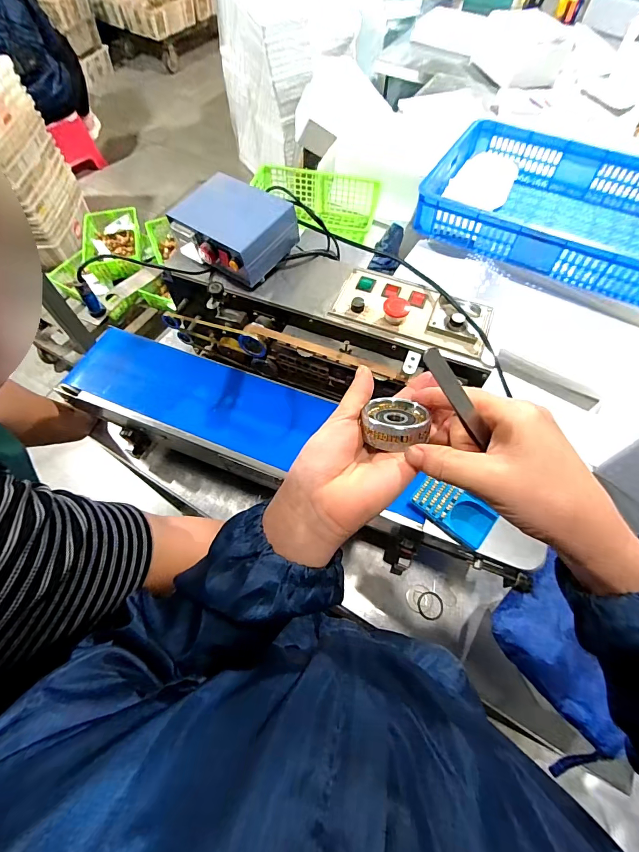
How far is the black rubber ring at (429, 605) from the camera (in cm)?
61.3
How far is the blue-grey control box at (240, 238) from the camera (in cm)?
57.2
